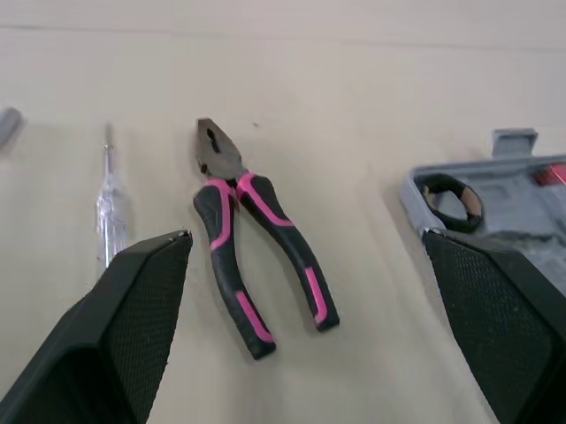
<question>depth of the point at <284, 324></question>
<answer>0.190 m</answer>
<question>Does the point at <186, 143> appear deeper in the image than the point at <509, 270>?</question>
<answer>yes</answer>
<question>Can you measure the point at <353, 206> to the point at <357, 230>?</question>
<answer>0.020 m</answer>
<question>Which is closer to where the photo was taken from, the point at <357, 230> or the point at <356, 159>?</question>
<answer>the point at <357, 230></answer>
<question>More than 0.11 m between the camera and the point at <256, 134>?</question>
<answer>yes</answer>
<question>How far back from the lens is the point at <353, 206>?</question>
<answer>0.245 m</answer>
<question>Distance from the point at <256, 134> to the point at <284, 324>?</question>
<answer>0.148 m</answer>
